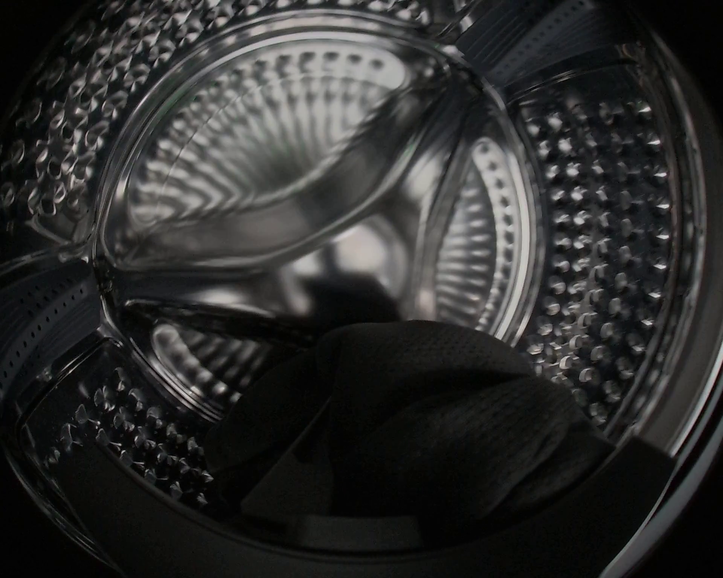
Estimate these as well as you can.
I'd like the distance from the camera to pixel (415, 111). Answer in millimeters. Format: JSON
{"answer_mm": 118}
